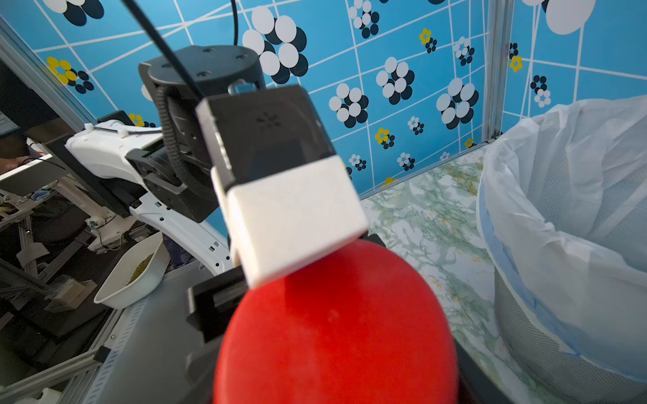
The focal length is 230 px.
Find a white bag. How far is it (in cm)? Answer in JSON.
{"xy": [564, 169], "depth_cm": 28.7}
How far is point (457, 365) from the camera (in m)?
0.07
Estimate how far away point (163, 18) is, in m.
0.45
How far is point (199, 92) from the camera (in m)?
0.12
